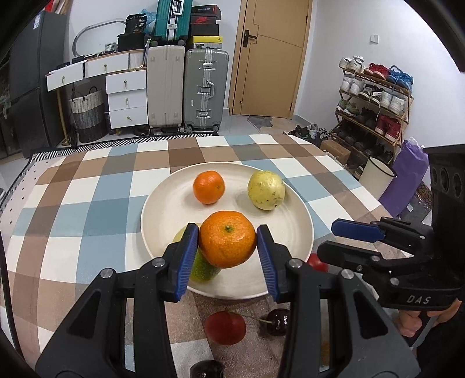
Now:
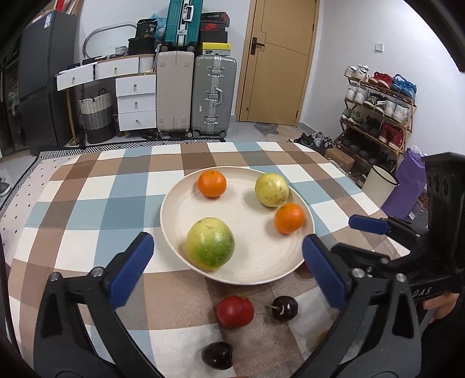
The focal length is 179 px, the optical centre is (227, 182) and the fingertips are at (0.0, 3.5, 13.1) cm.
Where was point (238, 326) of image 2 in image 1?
[228, 343]
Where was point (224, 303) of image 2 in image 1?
[212, 318]
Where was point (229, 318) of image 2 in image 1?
[219, 335]
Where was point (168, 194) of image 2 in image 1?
[151, 196]
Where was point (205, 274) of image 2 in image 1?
[192, 289]
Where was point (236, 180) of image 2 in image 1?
[227, 178]
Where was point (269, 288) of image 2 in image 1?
[264, 299]
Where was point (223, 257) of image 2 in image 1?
[213, 268]
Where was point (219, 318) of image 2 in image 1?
[208, 334]
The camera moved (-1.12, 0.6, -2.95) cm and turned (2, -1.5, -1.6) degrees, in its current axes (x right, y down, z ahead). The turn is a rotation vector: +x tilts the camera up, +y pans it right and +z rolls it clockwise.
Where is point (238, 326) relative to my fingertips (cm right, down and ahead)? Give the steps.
Match in image 1: (228, 343)
Lens distortion: too large to triangulate
Depth by eye ≈ 13.4 cm
Right of the camera ≈ 1.1 cm
Down from the camera ≈ 14.2 cm
From the fingertips = (right, down, depth) - fingertips = (1.1, 14.2, 13.4) - (0.0, 3.5, 13.1) = (1.1, 10.7, 0.3) cm
Between the fingers? no
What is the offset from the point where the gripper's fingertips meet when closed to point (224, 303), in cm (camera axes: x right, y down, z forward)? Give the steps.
Match in image 1: (212, 318)
Lens distortion: too large to triangulate
Depth by eye ≈ 14.6 cm
Right of the camera ≈ -0.3 cm
Down from the camera ≈ 11.7 cm
From the fingertips = (right, down, depth) - fingertips = (-0.3, 11.7, 14.6) - (0.0, 3.5, 13.1) = (-0.3, 8.2, 1.5) cm
Between the fingers? no
